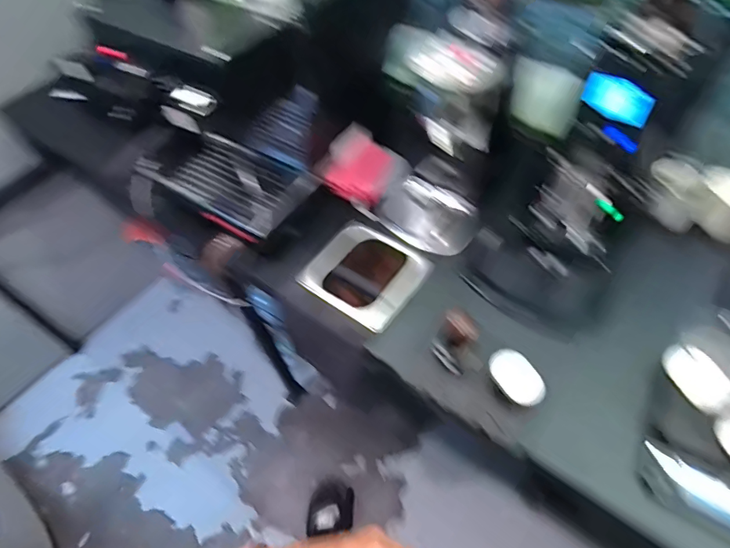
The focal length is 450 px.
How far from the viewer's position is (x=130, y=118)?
116.0cm

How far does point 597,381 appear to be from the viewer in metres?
0.712

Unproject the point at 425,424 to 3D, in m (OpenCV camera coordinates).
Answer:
(0.221, 0.555, 1.667)

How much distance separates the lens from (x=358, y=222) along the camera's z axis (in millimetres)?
904

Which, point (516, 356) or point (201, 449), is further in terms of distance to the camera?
point (201, 449)

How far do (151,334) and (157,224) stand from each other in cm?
49.3

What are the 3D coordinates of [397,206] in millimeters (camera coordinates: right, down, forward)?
(66, -135, 912)

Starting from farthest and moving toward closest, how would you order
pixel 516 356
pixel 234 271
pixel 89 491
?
pixel 89 491 > pixel 234 271 > pixel 516 356

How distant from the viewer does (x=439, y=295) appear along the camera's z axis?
2.546 feet

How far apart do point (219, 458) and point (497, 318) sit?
1.218 meters

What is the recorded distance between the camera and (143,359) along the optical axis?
180.6cm

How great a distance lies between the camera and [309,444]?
1617mm

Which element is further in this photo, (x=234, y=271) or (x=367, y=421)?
(x=367, y=421)

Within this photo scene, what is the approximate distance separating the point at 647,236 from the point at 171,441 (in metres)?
1.580

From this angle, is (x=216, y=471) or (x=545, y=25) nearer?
(x=545, y=25)

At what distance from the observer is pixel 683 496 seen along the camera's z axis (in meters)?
0.557

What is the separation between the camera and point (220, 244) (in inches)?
32.93

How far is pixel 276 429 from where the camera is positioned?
159.2 cm

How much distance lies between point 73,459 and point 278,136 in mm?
1449

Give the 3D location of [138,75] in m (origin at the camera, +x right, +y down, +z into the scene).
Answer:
(-0.315, -0.276, 0.630)

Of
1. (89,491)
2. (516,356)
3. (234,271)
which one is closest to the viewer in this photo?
(516,356)

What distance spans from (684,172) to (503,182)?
11.78 inches

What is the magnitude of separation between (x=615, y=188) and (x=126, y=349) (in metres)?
1.831
